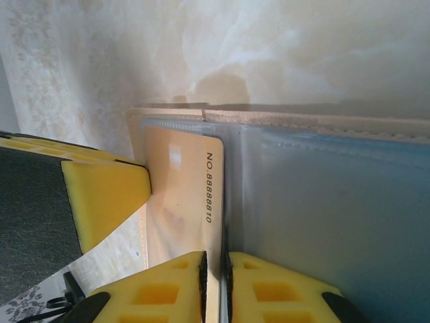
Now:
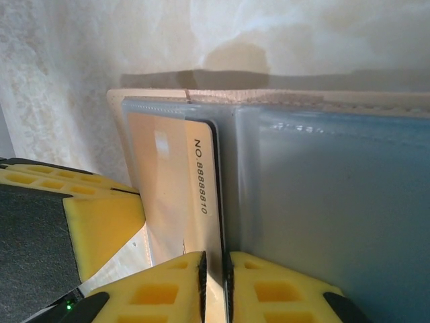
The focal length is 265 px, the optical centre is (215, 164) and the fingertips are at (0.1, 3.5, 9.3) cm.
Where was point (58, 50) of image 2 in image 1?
[70, 69]
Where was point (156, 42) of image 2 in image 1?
[155, 69]
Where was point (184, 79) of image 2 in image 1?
[179, 102]
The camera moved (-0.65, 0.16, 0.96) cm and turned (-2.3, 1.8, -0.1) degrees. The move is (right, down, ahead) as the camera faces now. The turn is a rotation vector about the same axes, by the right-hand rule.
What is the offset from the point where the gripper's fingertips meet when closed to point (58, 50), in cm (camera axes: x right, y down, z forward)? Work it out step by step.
Match in image 1: (70, 69)
Lens distortion: small
With the camera's turn undone = (70, 69) rotated by (2.3, -1.8, 0.1) degrees = (57, 55)
Shift in y = 55 - 50 = 5 px, too small to triangulate
Estimated depth: about 17.8 cm
Right of the camera: about -10.6 cm
Down from the camera: about -7.8 cm
Offset = (right, down, depth) - fingertips = (-10.6, -7.8, 17.8) - (0.1, 3.5, 9.3) = (-10.7, -11.3, 8.5) cm
Would the fingertips close on that exact spot? no
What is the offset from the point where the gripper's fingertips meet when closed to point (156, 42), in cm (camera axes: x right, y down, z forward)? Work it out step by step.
Match in image 1: (155, 69)
Lens distortion: small
With the camera's turn undone = (155, 69) rotated by (2.3, -1.8, 0.1) degrees = (145, 56)
Shift in y = 56 - 42 = 14 px
Pixels from centre = 56 - 164 = -108 px
Depth = (focal length * move down - pixels from centre * move ahead) / shift = (265 * 0.16 - (-108) * 0.96) / 14 = (42.4 - (-103.68)) / 14 = 146.08 / 14 = 10.4 cm
Right of the camera = (x - centre x) * depth / focal length = (156 - 215) * 10.4 / 265 = -2.3 cm
Down from the camera = (y - centre y) * depth / focal length = (42 - 164) * 10.4 / 265 = -4.8 cm
Offset = (right, down, depth) - fingertips = (-2.3, -4.8, 10.4) - (0.1, 3.5, 9.3) = (-2.4, -8.3, 1.1) cm
Would the fingertips close on that exact spot? no
